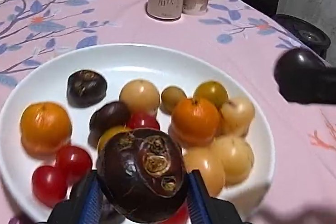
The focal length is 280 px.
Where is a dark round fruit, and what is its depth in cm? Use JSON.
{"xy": [143, 173], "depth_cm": 10.4}
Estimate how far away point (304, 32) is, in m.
1.322
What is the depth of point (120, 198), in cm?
10.4
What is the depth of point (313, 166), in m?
0.260
